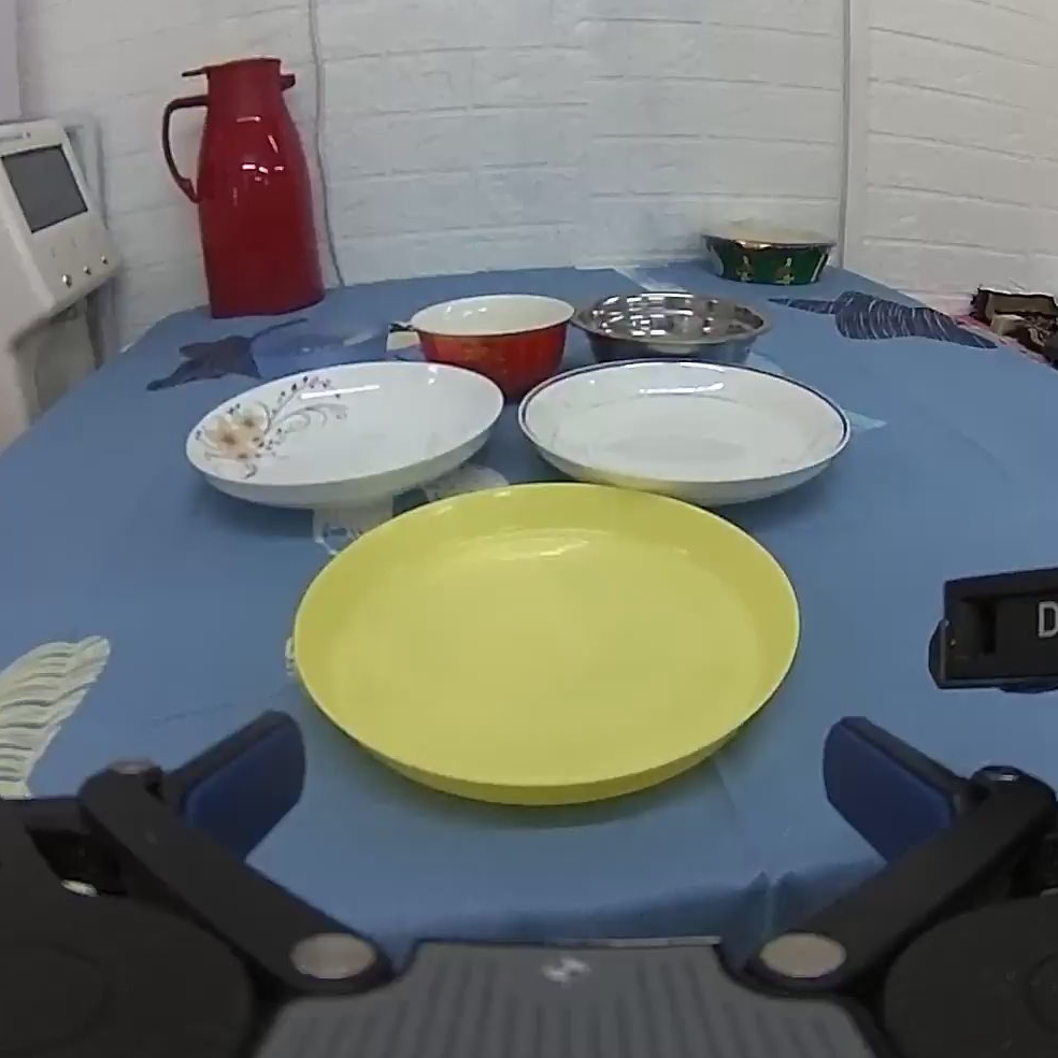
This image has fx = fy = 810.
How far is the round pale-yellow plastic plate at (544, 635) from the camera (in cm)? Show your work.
Physical span: about 17.7 cm
Edge pixels: (288, 644), (798, 644)
Span in pixels = 798 - 288 = 510 px
Depth = focal length * physical span / span in pixels = 810 * 17.7 / 510 = 28.1 cm
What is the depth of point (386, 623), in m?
0.305
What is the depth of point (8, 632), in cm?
29.9
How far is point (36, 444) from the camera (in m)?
0.503
